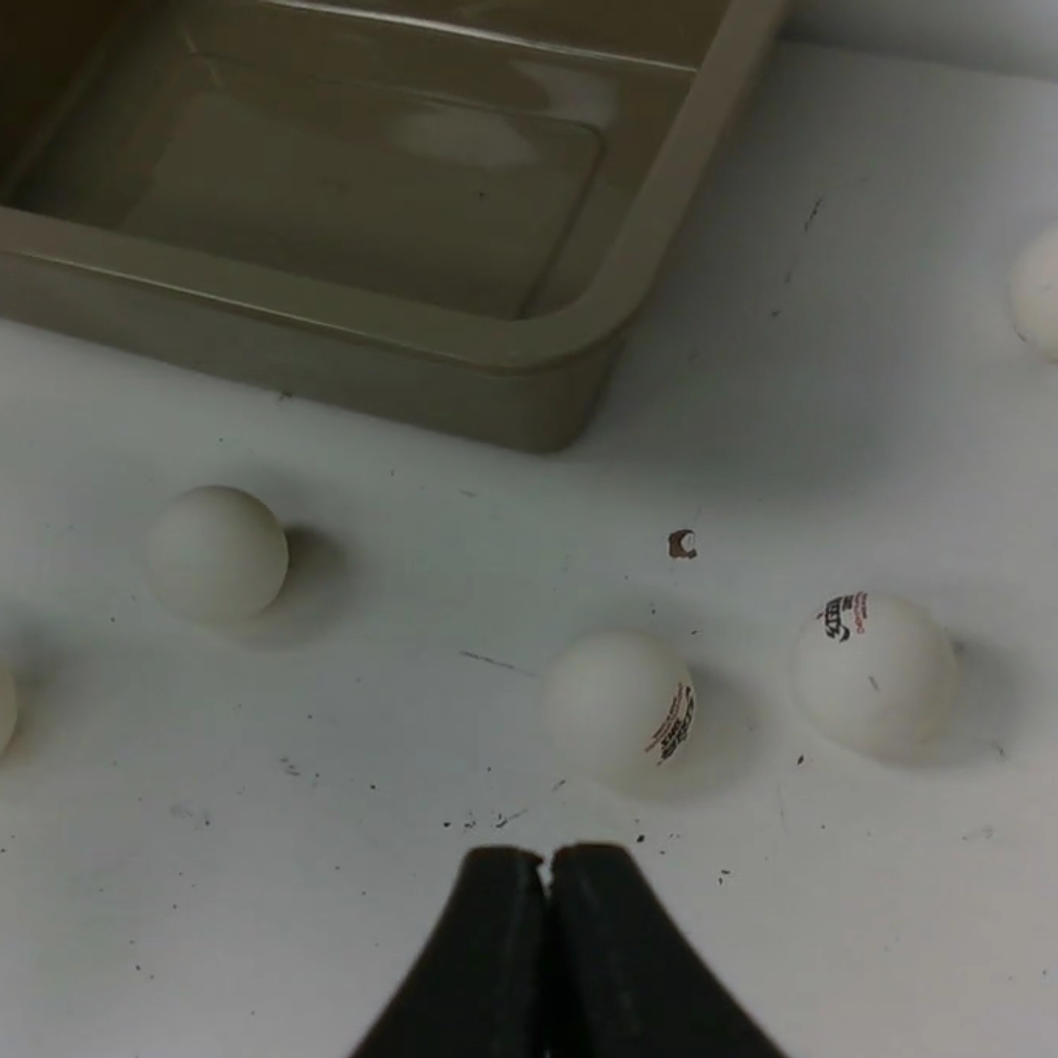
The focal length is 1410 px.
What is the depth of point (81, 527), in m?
0.437
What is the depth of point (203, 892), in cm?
37.3
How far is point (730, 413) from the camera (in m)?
0.424
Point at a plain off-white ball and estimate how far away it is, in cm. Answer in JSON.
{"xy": [220, 558], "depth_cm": 38.4}
